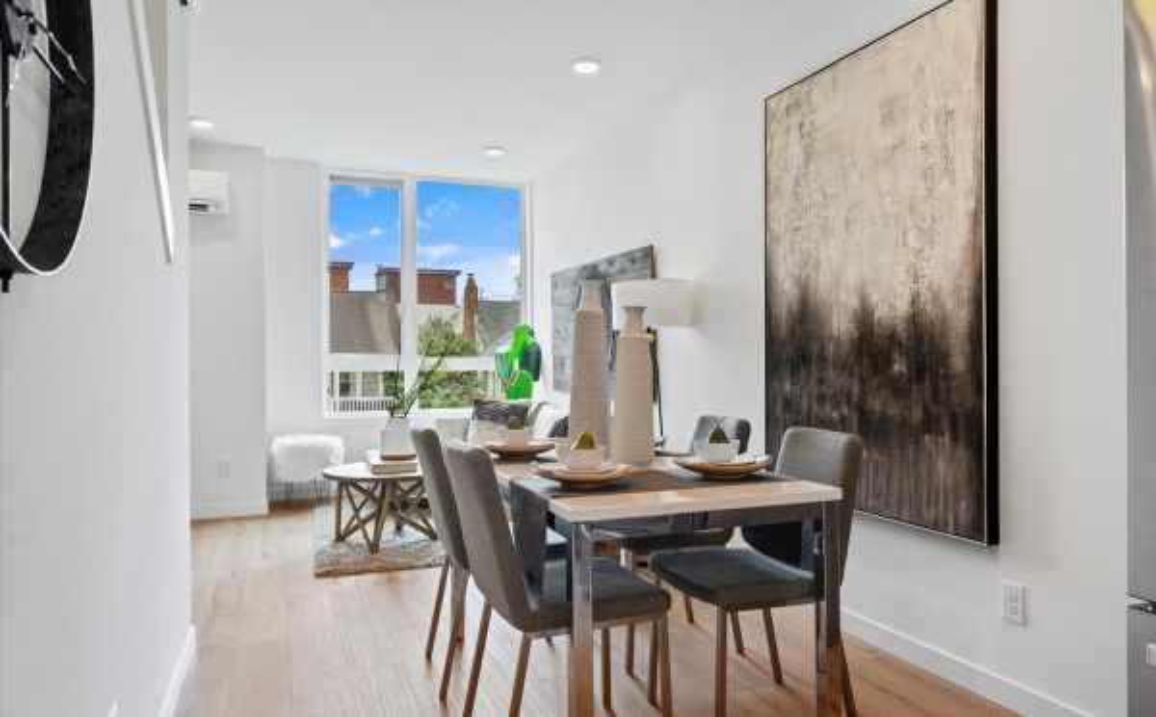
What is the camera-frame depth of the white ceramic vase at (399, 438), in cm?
460.5
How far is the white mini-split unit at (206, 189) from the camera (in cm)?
529.3
